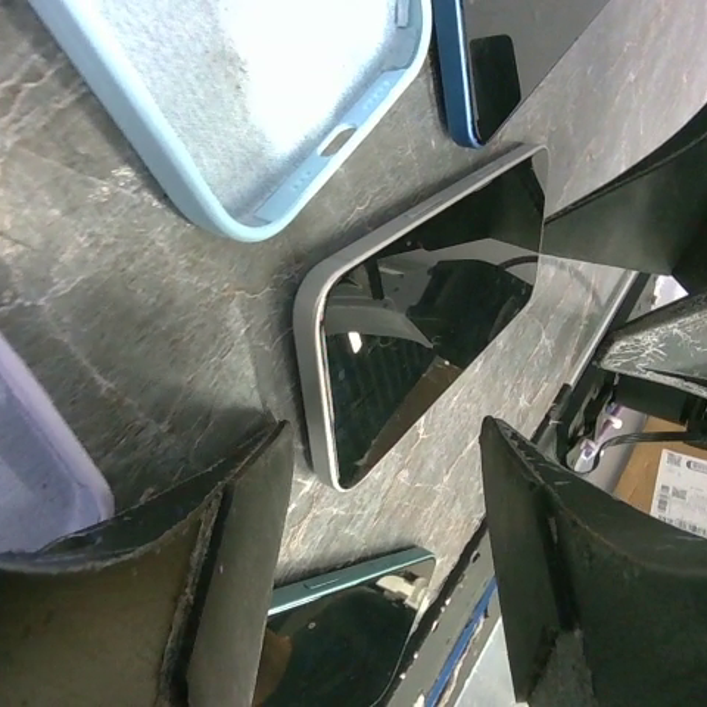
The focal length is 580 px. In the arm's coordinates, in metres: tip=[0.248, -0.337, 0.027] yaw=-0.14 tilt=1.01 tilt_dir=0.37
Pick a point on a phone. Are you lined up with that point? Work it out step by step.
Phone: at (500, 47)
Where the gripper would land if lowered straight down: (344, 413)
Error right in the image ≈ 0.070 m
Error up in the image ≈ 0.090 m
Image right, in the arm's axes = (cos(yaw), sin(yaw)) = (cos(-0.14), sin(-0.14)) = (0.990, -0.140)
Image up, in the arm's axes = (-sin(yaw), cos(yaw)) = (0.140, 0.990)
Move = error right * image right + error up * image up = 0.070 * (0.990, -0.140) + 0.090 * (0.140, 0.990) = (0.082, 0.079) m
Target = tip + move = (0.248, -0.337) + (0.082, 0.079) = (0.330, -0.258) m
Distance to move = sqrt(0.082^2 + 0.079^2) = 0.114 m
Lined up (within 0.02 m)? 0.114 >= 0.02, so no
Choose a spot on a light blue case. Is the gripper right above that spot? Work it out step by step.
Light blue case: at (243, 99)
Where the gripper would land if lowered straight down: (344, 413)
Error right in the image ≈ -0.021 m
Error up in the image ≈ 0.078 m
Image right, in the arm's axes = (cos(yaw), sin(yaw)) = (cos(-0.14), sin(-0.14)) = (0.990, -0.140)
Image up, in the arm's axes = (-sin(yaw), cos(yaw)) = (0.140, 0.990)
Move = error right * image right + error up * image up = -0.021 * (0.990, -0.140) + 0.078 * (0.140, 0.990) = (-0.010, 0.080) m
Target = tip + move = (0.248, -0.337) + (-0.010, 0.080) = (0.238, -0.257) m
Distance to move = sqrt((-0.010)^2 + 0.080^2) = 0.081 m
Lined up (within 0.02 m)? 0.081 >= 0.02, so no
